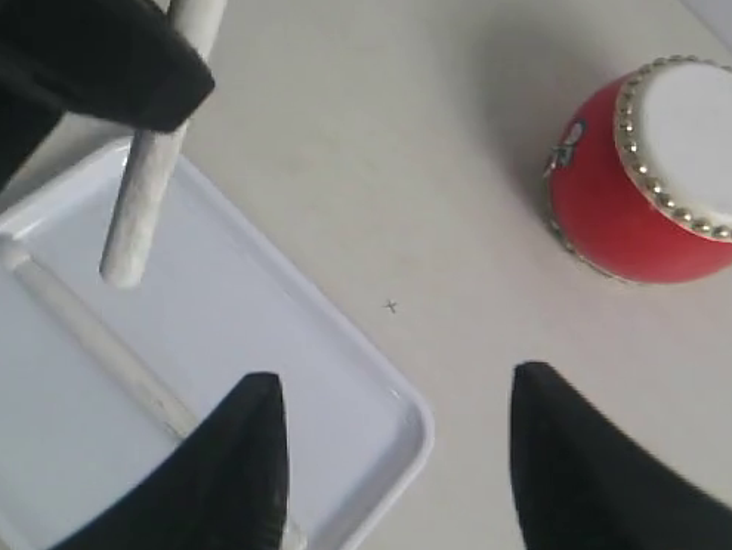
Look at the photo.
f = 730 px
Is the spot at (x=678, y=51) farther from the camera than the spot at (x=324, y=494)? Yes
The red drum at (x=676, y=175) — depth? Tell me briefly. 0.402 meters, roughly.
Can you tell me whether the spot at (x=240, y=428) or the spot at (x=226, y=67) is closer to the camera? Tell me briefly. Looks like the spot at (x=240, y=428).
Work out how far the spot at (x=281, y=512) is from the camera's viewpoint. Tell me briefly. Maybe 0.115 meters.
Distance between the red drum at (x=676, y=175) and the spot at (x=240, y=428) please
Tell me briefly. Estimated: 0.366 meters.
Need depth of the spot at (x=528, y=420) from the camera. Tell me briefly. I'd say 0.105 meters.
If I'm looking through this camera, how far away is the spot at (x=380, y=138)? Tell me briefly. It's about 0.486 meters away.
need distance the spot at (x=528, y=420) to the spot at (x=678, y=51)
Tell me briefly. Estimated: 0.562 meters.
